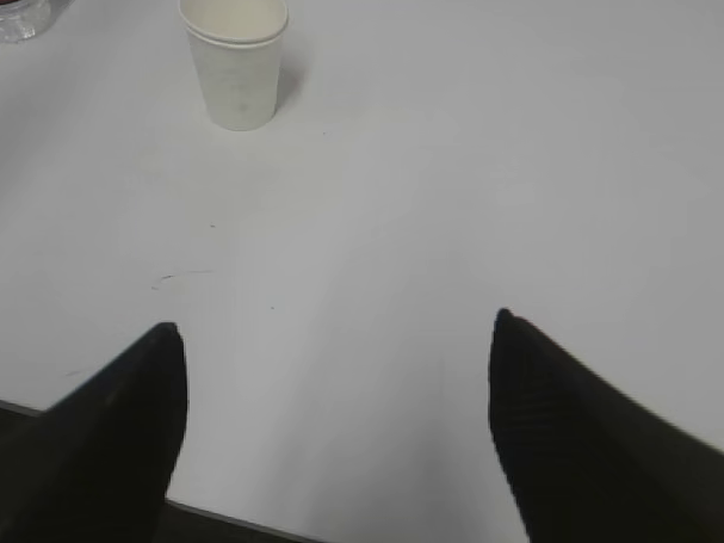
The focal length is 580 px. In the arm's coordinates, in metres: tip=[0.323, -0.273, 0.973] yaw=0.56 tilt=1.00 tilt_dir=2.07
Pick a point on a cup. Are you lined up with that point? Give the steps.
Cup: pixel (235, 17)
Going straight down, the gripper lands at: (295, 513)
Gap right in the picture ≈ -0.054 m
Gap up in the picture ≈ 0.321 m
Picture right, in the arm's axes = (cos(yaw), sin(yaw)) = (cos(0.56), sin(0.56)) = (0.847, 0.531)
Picture up, in the arm's axes = (-sin(yaw), cos(yaw)) = (-0.531, 0.847)
Move = gap right × picture right + gap up × picture up = -0.054 × (0.847, 0.531) + 0.321 × (-0.531, 0.847) = (-0.216, 0.243) m
Goal = tip + move = (0.323, -0.273) + (-0.216, 0.243) = (0.107, -0.030) m
Length of the move = √((-0.216)² + 0.243²) = 0.325 m
Lined up (within 0.02 m)? 0.325 ≥ 0.02, so no
